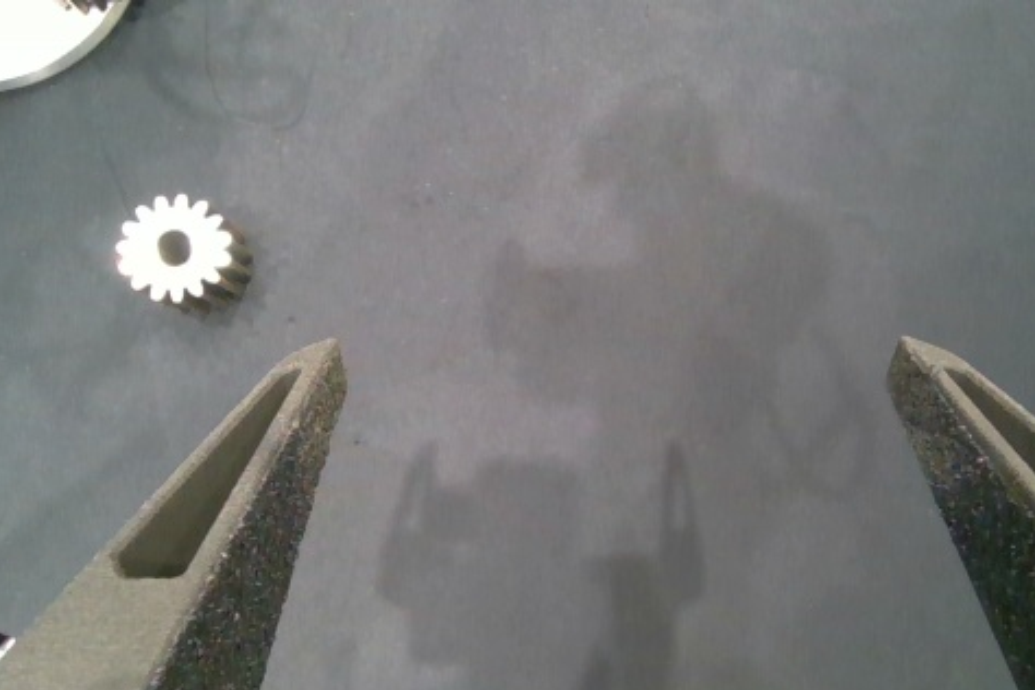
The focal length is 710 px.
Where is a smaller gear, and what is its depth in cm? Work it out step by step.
Location: (184, 258)
Edge pixels: (149, 291), (221, 219)
Size in pixels = sqrt((221 - 149)**2 + (291 - 219)**2) = 102 px
Actual size ~ 3.9 cm
Distance = focal length * actual size / size in pixels = 710 * 3.9 / 102 = 27.1 cm
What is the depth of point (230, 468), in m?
0.095
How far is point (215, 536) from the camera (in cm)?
8.2
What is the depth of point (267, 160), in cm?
30.0
